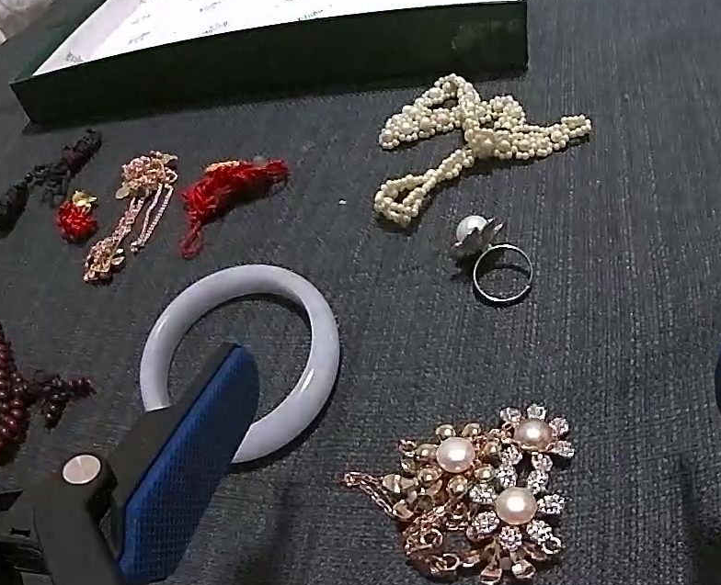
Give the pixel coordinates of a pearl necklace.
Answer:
[471,138]

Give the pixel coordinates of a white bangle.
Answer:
(318, 354)

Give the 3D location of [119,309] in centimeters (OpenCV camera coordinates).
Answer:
(-9.5, 1.0, 20.8)

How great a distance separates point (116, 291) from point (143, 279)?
0.044ft

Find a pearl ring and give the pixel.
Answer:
(494, 262)

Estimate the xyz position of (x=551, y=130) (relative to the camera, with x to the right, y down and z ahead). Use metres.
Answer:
(0.072, -0.061, 0.198)

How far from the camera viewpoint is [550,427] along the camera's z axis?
138 mm

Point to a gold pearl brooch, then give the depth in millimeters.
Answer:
(485, 496), 126 millimeters

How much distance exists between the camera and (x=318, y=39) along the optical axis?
9.51 inches

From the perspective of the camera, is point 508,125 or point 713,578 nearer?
point 713,578

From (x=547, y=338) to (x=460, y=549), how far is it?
66 millimetres

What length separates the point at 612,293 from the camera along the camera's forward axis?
15.7 cm

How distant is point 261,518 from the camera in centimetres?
14.7

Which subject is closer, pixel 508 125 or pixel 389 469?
pixel 389 469

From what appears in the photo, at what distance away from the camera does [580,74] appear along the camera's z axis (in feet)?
0.73

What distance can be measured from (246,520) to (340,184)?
12.9 centimetres

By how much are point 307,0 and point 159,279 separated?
0.733ft

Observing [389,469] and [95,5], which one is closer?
[389,469]

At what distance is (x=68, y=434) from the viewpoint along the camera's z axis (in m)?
0.18

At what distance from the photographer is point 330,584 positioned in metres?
0.13

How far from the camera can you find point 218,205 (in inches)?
8.70
